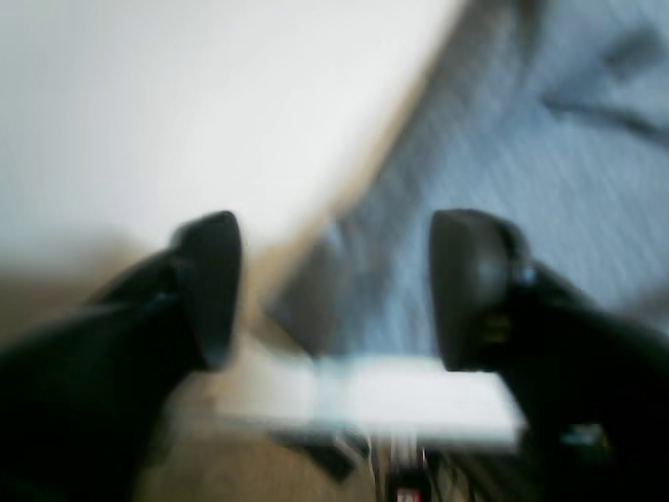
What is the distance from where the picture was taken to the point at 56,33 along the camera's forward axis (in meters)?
0.208

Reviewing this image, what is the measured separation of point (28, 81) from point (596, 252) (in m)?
0.325

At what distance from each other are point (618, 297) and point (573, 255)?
0.034 metres

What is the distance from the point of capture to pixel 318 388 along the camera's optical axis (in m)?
0.208

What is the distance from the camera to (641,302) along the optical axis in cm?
20.5

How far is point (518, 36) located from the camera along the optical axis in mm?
215

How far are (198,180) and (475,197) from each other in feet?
0.501

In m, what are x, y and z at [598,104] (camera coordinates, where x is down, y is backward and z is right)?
(-0.085, -0.215, 0.153)

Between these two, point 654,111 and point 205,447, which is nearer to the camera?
point 654,111

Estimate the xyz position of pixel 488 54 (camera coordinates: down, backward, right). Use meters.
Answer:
(-0.111, -0.213, 0.087)

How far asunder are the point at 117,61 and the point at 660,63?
0.309 meters

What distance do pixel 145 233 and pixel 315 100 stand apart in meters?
0.117

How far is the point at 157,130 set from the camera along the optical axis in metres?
0.207

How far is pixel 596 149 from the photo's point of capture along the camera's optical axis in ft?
0.701

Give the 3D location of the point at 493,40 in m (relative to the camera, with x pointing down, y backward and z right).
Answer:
(-0.119, -0.213, 0.090)

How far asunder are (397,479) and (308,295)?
2.699 feet

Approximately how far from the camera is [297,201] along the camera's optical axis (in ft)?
0.680

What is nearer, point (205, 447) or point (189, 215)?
point (189, 215)

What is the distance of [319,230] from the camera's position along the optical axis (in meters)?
0.207

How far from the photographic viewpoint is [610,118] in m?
0.215

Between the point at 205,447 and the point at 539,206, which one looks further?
the point at 205,447
